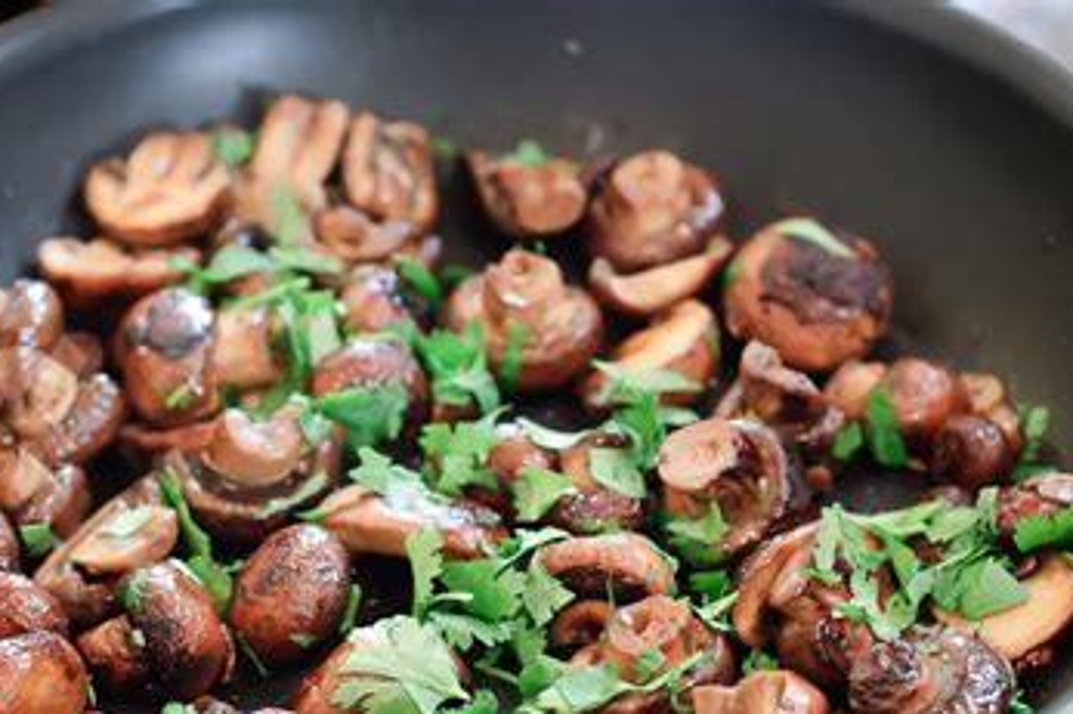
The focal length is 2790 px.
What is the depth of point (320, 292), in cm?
56.6
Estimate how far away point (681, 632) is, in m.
0.483
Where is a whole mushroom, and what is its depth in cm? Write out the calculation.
Pixel: (808, 295)
Opposite edges: (725, 276), (889, 310)
Span in pixels = √((889 − 725)² + (310 − 276)²) = 167 px
True span ≈ 3.3 cm
Distance = focal length × true span / span in pixels = 2790 × 3.3 / 167 = 55.1 cm
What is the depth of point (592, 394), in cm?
54.9
